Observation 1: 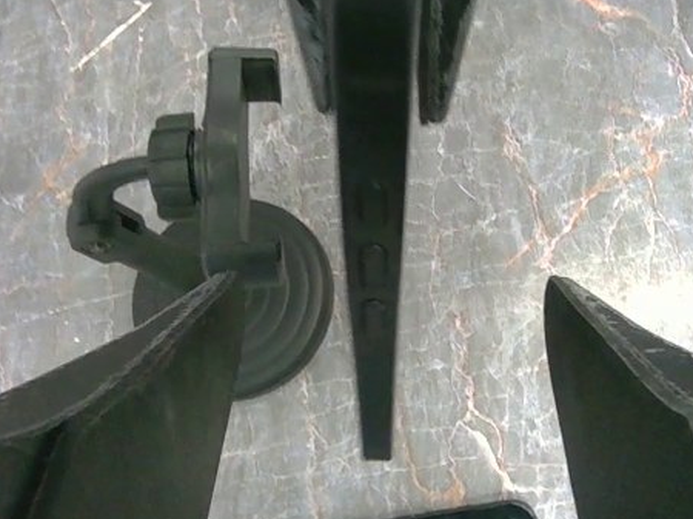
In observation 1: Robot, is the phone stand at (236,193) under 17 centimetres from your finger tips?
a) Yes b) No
a
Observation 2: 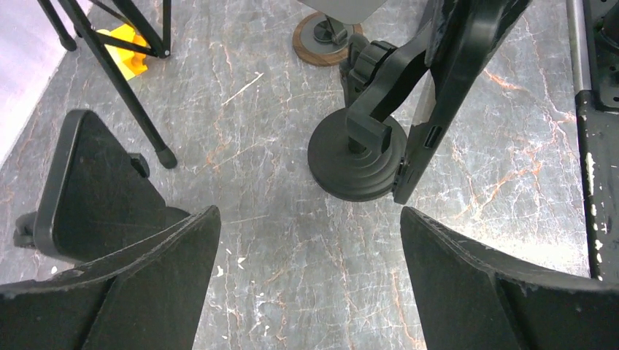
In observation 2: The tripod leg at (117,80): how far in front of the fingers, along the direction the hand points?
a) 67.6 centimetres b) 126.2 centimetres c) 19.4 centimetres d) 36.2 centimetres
c
